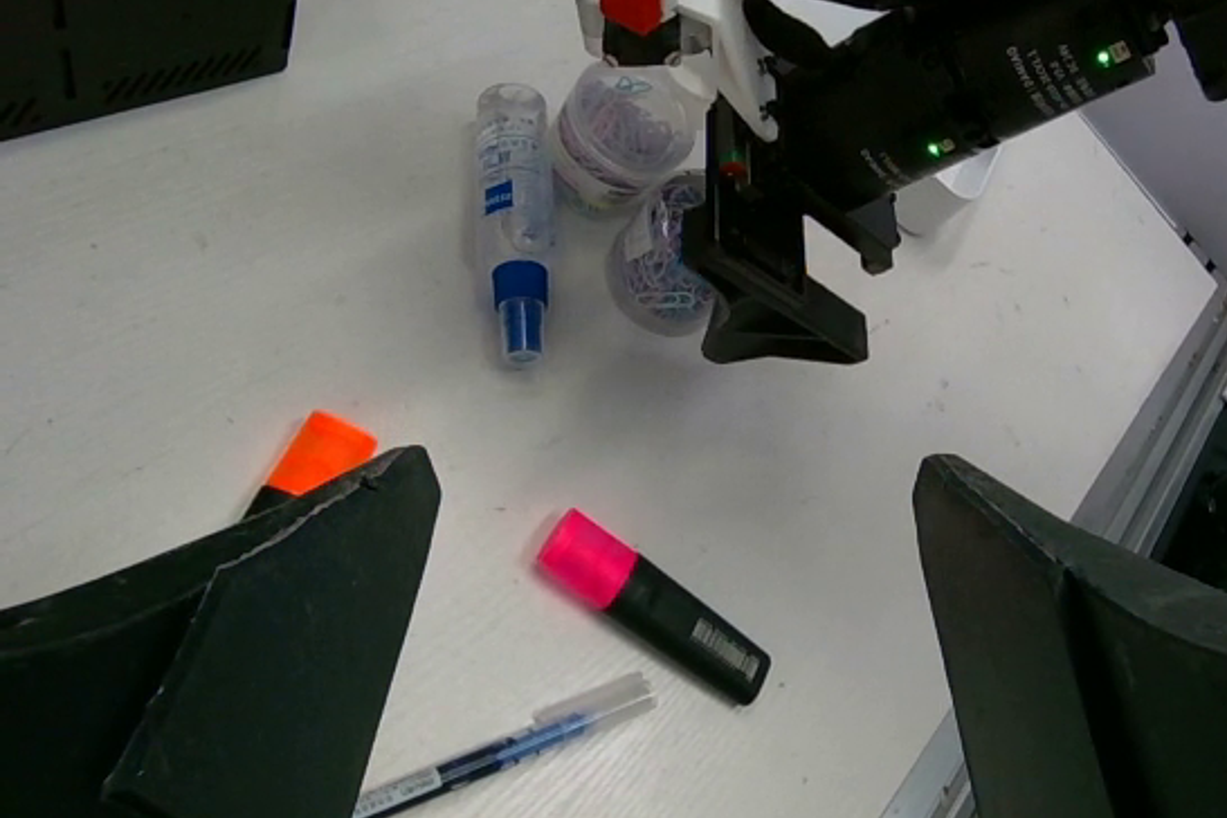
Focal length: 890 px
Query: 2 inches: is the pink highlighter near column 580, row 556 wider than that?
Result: nope
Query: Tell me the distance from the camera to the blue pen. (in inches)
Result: 13 inches
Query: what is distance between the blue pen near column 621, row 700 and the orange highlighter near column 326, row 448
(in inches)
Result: 6 inches
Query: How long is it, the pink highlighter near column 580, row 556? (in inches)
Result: 4 inches
